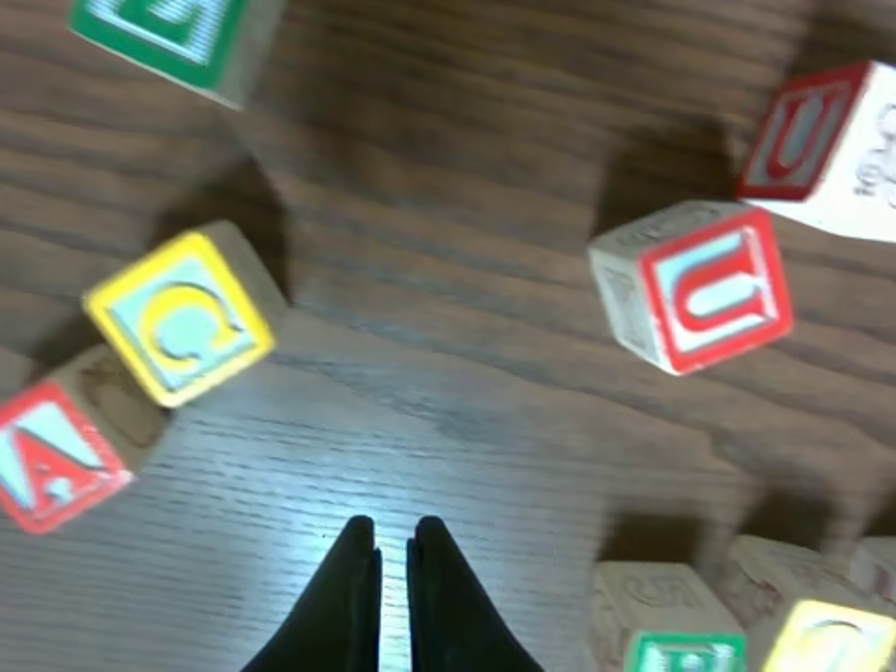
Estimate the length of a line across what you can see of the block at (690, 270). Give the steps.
Real size ~ 3.9 cm
Edge pixels: (669, 207), (720, 359)
Size in the image = sqrt((720 - 669)**2 + (359 - 207)**2) = 160 px
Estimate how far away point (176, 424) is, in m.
0.17
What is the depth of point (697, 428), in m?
0.17
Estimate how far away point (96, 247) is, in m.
0.15
